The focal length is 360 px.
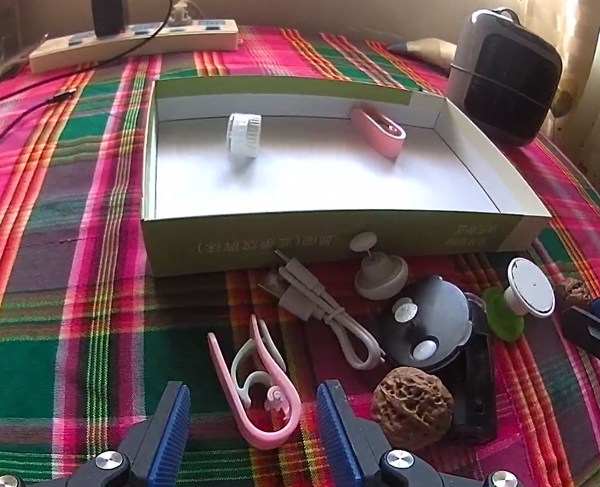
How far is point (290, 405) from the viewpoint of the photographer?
4.66 inches

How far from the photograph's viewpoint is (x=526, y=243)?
213 millimetres

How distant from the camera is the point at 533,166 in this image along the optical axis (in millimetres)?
335

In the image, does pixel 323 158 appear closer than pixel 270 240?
No

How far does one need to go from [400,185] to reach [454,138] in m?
0.10

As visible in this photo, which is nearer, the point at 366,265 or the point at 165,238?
the point at 165,238

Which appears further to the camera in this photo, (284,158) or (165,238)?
(284,158)

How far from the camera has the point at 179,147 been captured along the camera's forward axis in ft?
0.72

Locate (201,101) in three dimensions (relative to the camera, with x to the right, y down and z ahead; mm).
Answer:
(-66, -103, 237)

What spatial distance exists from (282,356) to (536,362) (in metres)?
0.14

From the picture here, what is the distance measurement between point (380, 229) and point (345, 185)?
0.219 feet

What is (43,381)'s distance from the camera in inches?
4.33

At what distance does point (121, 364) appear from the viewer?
0.405 feet

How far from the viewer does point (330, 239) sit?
159mm

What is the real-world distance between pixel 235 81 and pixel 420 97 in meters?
0.15

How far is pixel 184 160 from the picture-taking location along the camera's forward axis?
21.2cm

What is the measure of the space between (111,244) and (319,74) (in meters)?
0.29

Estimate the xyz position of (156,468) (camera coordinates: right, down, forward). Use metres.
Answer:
(-0.032, 0.051, 0.066)

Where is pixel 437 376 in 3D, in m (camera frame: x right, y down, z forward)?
(0.052, 0.047, 0.120)

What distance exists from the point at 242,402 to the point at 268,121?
0.20 metres

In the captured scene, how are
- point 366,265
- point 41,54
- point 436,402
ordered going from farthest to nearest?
point 41,54 → point 366,265 → point 436,402

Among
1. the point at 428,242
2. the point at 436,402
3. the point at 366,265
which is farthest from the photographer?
the point at 428,242

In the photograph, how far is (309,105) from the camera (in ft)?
0.86
